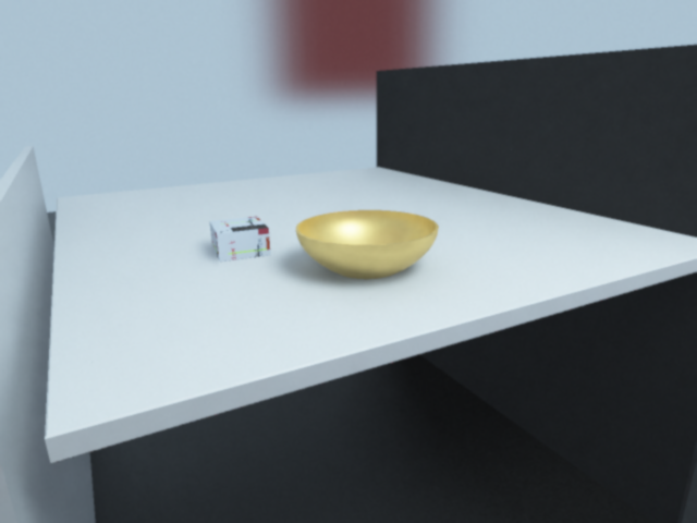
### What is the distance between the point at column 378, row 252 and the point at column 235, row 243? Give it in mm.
303 millimeters.

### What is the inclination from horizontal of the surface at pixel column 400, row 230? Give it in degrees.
56°.

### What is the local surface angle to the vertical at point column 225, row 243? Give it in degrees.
0°.

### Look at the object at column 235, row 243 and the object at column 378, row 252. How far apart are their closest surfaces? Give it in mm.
77 millimeters.

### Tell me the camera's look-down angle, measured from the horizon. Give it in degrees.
18°.

